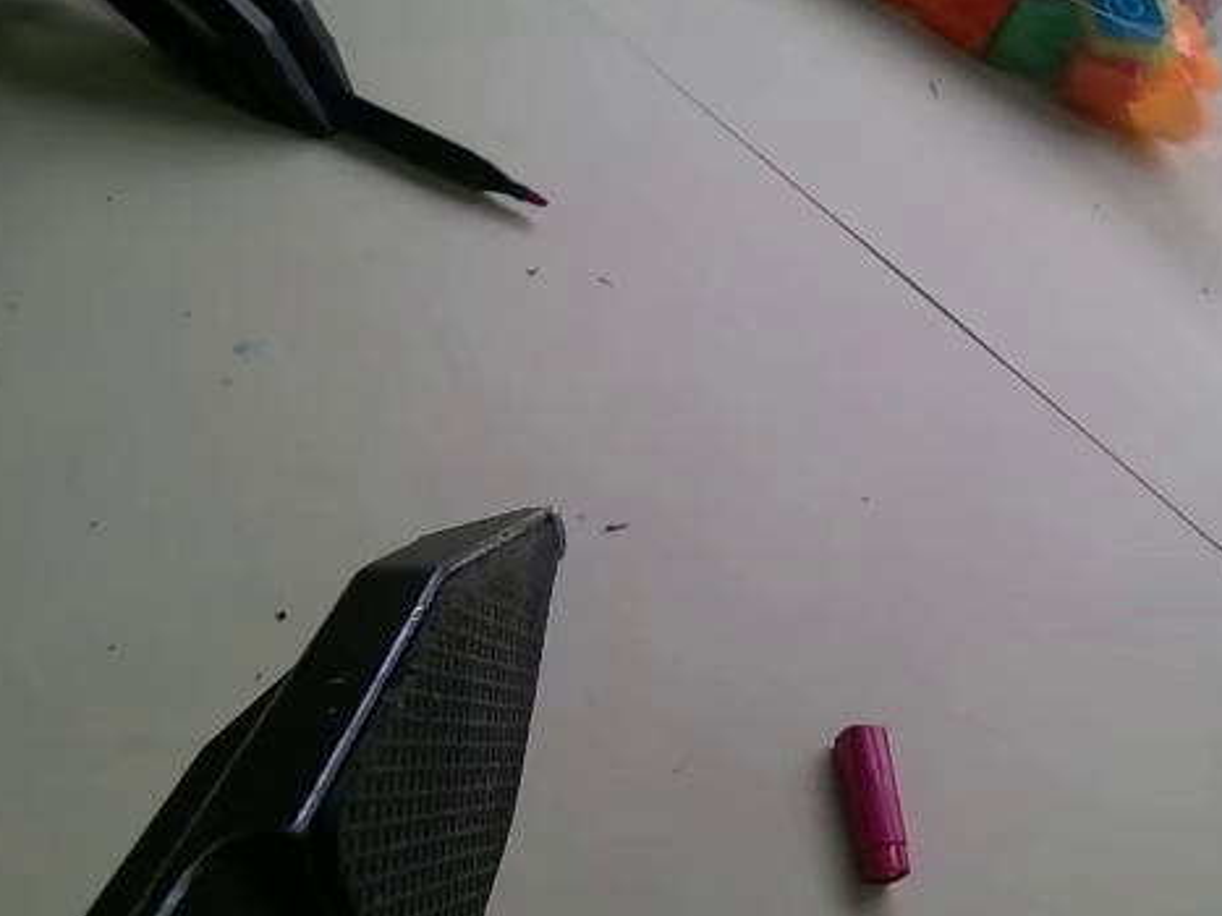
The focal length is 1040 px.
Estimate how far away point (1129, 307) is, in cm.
41.1
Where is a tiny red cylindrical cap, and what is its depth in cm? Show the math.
Location: (872, 799)
Opposite edges: (854, 725), (891, 883)
Span in pixels = √((891 - 854)² + (883 - 725)²) = 162 px
Real span ≈ 3.3 cm
Distance from the camera = focal length × real span / span in pixels = 1040 × 3.3 / 162 = 21.2 cm
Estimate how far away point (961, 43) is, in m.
0.516
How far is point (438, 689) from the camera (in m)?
0.073
